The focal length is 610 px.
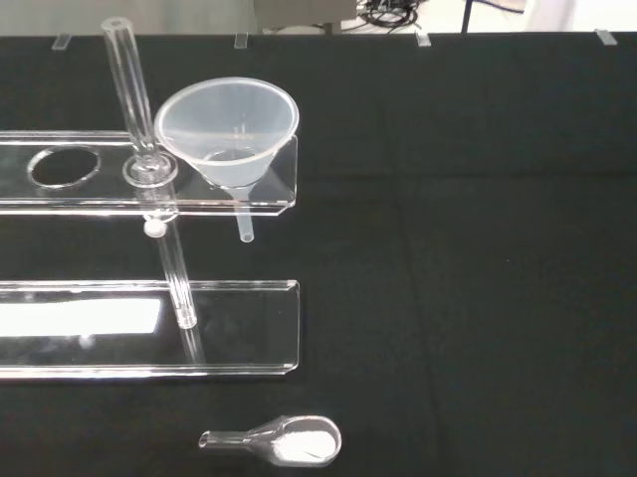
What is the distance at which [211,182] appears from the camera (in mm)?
399

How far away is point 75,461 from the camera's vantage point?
1.500 ft

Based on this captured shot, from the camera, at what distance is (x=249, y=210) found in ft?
1.280

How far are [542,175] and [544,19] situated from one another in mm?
797

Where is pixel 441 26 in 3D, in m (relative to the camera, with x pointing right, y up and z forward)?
(0.419, 0.749, 2.139)

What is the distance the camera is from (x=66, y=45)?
34.44 inches

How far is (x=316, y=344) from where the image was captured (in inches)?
20.97

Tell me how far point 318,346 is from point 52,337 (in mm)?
232

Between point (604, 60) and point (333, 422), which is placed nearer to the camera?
point (333, 422)

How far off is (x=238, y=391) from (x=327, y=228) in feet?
0.673

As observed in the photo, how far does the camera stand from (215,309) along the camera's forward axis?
55.6cm

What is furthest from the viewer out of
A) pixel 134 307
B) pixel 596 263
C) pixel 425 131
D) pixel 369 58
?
pixel 369 58

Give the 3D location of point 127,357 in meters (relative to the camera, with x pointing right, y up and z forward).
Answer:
(-0.164, -0.100, 0.519)

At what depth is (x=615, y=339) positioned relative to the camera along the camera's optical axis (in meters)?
0.544

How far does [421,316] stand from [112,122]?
45.1 cm

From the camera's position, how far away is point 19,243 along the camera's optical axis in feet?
1.994

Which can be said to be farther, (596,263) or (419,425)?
(596,263)
